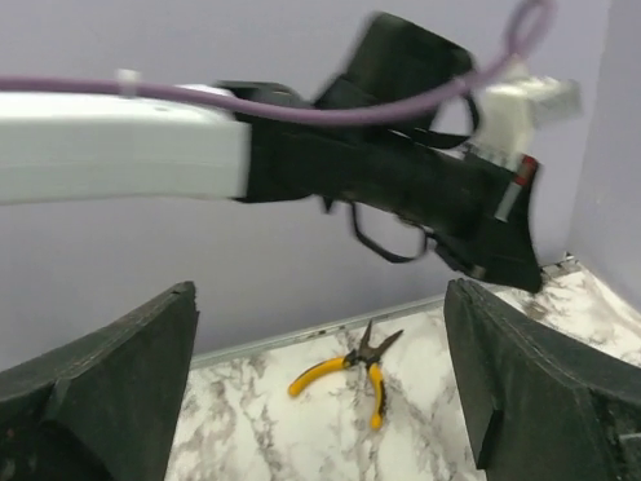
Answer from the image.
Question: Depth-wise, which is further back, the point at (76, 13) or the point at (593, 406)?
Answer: The point at (76, 13)

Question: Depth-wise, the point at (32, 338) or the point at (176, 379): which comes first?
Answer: The point at (176, 379)

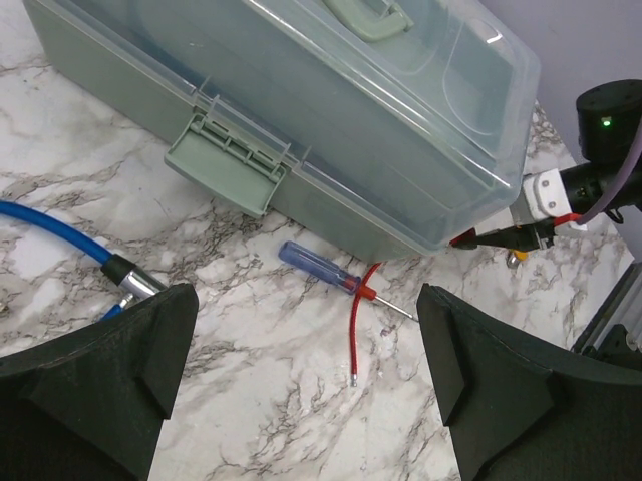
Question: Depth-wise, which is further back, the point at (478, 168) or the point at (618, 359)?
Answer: The point at (618, 359)

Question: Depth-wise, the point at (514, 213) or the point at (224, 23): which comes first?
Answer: The point at (224, 23)

